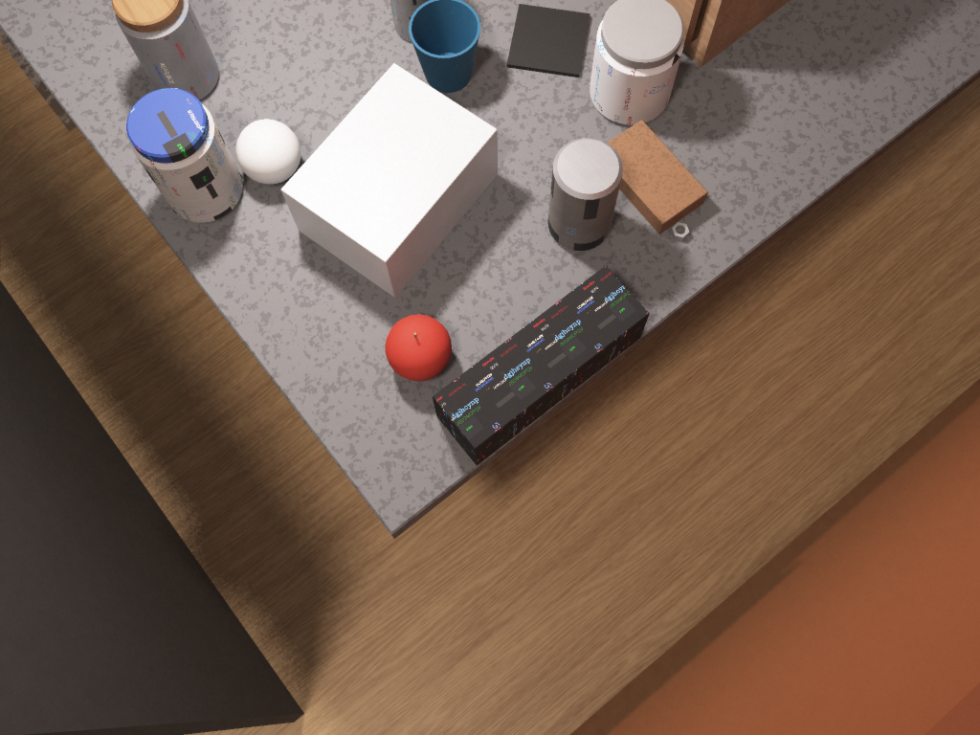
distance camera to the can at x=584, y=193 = 93.8 centimetres
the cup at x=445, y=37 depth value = 110.6 centimetres
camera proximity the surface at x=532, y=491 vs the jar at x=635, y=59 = the jar at x=635, y=59
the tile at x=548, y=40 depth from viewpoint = 112.7 centimetres
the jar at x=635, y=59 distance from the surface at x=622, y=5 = 6.5 centimetres
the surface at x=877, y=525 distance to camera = 97.3 centimetres
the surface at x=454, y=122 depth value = 99.9 centimetres
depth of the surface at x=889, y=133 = 109.1 centimetres
